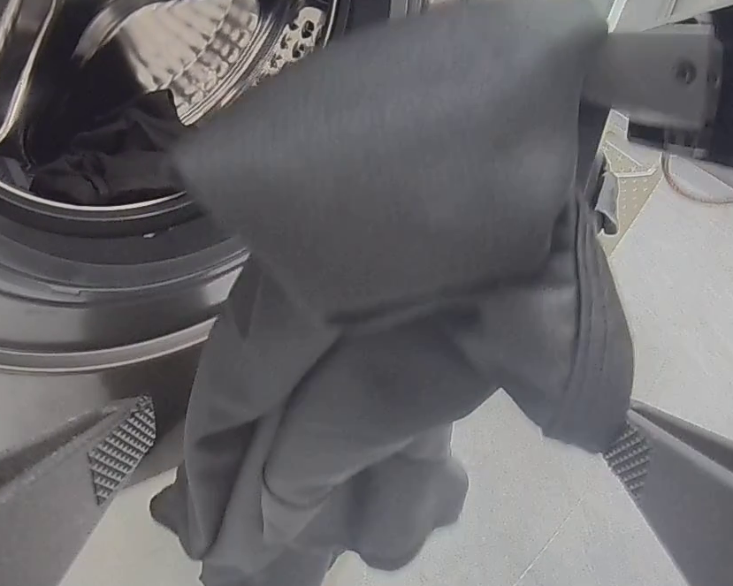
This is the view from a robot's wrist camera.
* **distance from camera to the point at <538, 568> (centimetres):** 53
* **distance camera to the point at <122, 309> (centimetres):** 30
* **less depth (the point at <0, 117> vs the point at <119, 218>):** point at <119, 218>
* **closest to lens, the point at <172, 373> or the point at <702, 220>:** point at <172, 373>
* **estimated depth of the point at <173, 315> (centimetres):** 34
